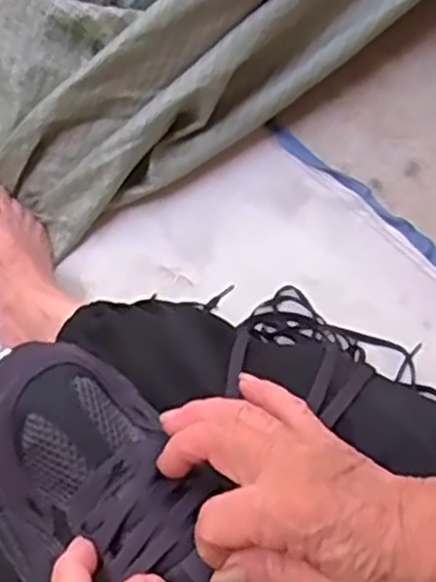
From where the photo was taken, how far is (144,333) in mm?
564

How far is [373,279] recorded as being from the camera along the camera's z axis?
821 mm

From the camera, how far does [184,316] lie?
58.8 cm

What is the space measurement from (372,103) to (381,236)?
0.609ft

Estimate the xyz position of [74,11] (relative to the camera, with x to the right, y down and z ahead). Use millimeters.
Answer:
(-150, -291, 756)

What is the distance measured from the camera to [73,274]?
80.4 centimetres

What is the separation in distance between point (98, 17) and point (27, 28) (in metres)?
0.075

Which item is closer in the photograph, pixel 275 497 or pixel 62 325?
pixel 275 497

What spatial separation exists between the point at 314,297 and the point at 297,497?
498 millimetres

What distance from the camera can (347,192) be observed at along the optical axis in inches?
34.07

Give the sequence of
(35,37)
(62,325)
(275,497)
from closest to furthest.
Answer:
(275,497) < (62,325) < (35,37)

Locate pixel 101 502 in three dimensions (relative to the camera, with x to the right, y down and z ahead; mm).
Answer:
(-55, 99, 372)

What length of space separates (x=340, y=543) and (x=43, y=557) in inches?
6.32

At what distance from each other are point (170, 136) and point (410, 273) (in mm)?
302

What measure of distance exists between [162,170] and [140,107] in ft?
0.240

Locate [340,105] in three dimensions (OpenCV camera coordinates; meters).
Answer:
(0.151, -0.230, 0.920)

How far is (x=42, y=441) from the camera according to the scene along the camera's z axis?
0.377 meters

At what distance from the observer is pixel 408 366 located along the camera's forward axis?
0.784 m

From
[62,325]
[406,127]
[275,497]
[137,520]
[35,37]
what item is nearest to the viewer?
[275,497]

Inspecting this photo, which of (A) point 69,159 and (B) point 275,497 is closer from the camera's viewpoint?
(B) point 275,497

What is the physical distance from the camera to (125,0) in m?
0.838

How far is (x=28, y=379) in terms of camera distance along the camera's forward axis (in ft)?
1.245

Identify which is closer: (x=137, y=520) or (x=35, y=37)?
(x=137, y=520)
